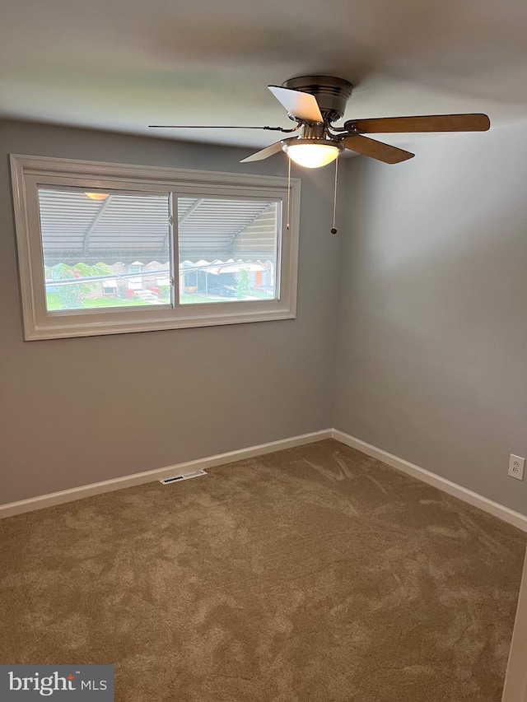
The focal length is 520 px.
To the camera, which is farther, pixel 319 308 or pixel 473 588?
pixel 319 308

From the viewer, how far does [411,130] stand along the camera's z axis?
1.83m

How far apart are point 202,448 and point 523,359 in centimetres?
214

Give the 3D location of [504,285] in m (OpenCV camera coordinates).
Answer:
(1.36, -0.37, 2.94)

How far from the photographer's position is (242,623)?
2.21 m

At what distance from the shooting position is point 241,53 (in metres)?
1.69

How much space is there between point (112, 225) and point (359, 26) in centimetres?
204

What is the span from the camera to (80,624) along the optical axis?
7.18 ft

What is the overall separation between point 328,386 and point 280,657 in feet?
7.95

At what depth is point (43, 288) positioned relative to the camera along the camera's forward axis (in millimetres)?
2943

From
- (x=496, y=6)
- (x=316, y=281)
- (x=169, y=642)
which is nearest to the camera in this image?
(x=496, y=6)

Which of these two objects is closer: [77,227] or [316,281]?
[77,227]

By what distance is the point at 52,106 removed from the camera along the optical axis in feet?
7.78

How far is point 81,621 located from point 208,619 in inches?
21.1

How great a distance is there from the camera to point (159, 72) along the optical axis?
188 cm

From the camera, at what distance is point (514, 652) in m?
0.68

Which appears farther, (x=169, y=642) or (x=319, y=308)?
(x=319, y=308)

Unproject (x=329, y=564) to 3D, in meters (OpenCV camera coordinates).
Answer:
(0.33, 1.08, 2.62)

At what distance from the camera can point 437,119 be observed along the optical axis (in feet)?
5.56

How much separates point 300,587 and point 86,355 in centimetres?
178

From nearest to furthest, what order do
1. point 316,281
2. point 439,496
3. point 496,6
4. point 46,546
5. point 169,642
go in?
point 496,6 < point 169,642 < point 46,546 < point 439,496 < point 316,281

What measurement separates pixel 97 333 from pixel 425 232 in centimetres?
216

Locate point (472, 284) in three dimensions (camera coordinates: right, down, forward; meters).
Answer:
(1.25, -0.40, 3.10)
